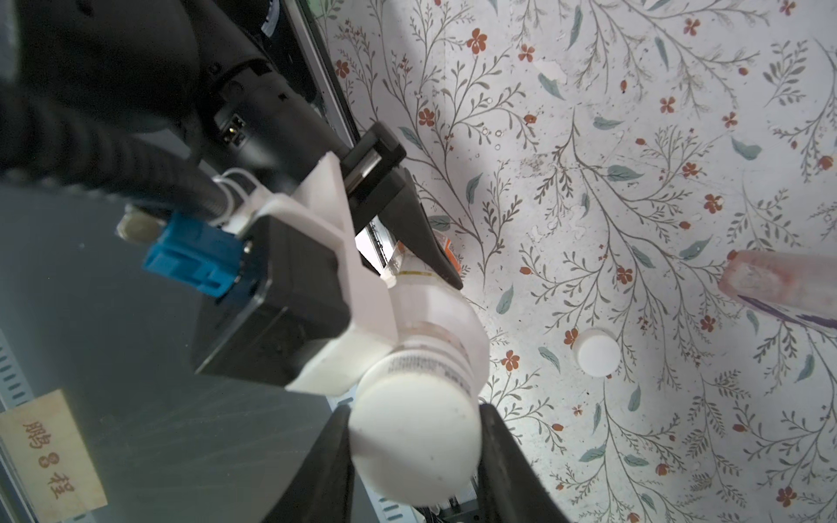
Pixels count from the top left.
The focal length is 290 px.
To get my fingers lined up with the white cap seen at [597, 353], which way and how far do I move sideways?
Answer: 17.0 cm right to line up with the white cap seen at [597, 353].
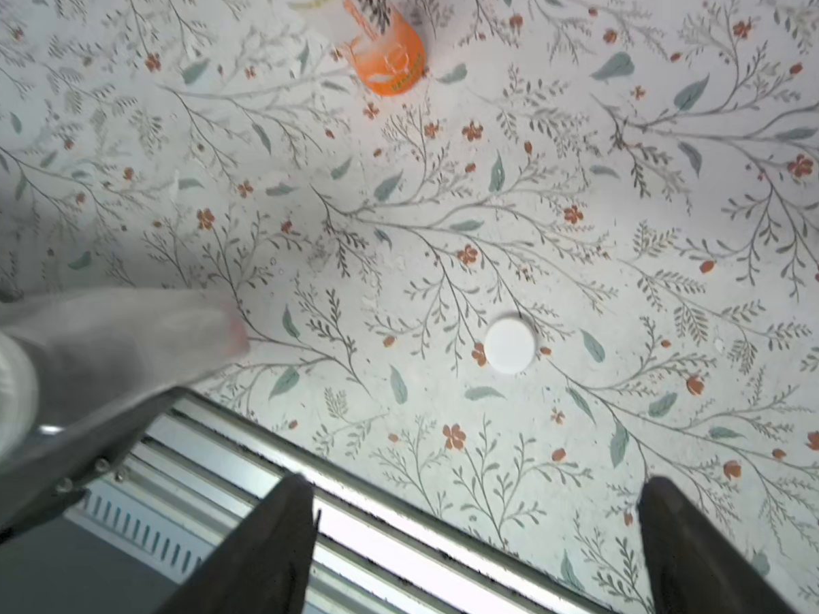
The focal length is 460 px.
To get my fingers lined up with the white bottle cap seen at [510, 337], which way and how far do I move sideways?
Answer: 2.4 cm right to line up with the white bottle cap seen at [510, 337].
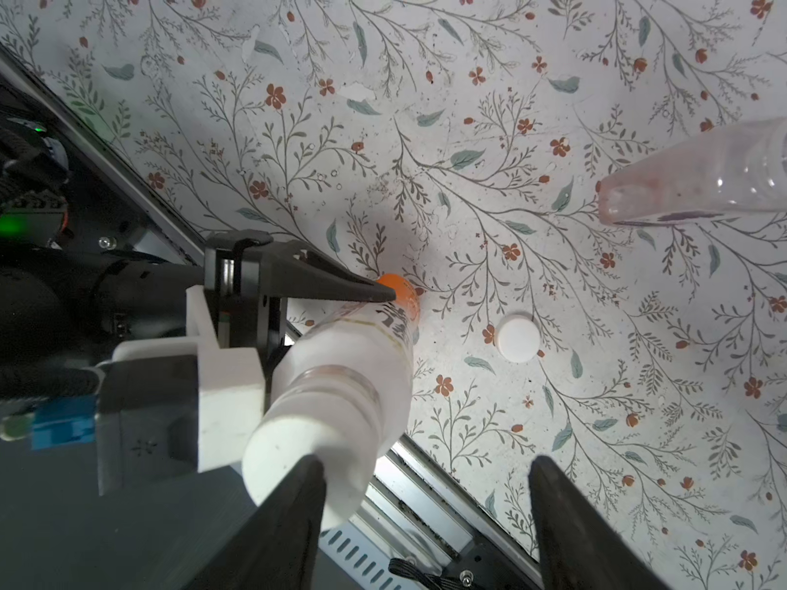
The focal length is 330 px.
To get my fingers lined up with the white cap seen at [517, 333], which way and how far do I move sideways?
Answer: 7.9 cm right to line up with the white cap seen at [517, 333].
